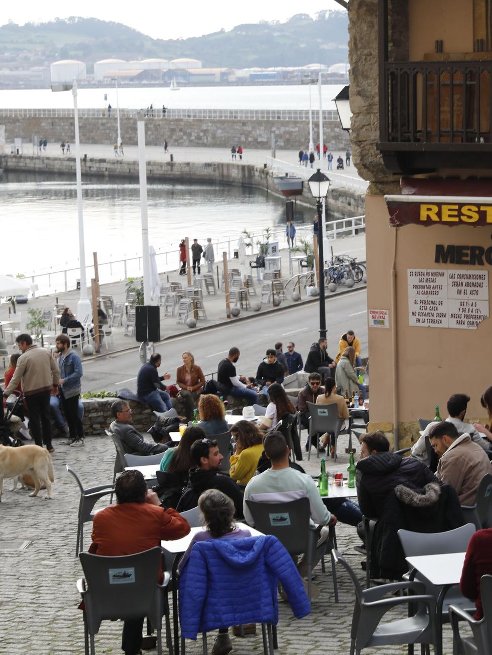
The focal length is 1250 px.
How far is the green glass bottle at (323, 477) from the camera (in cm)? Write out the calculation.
Edges: (323, 457), (323, 496)
Actual span ≈ 31.2 cm
Apparent span = 496 − 457 = 39 px
Depth = focal length × actual span ÷ apparent span = 1250 × 31.2 ÷ 39 = 1000.0 cm
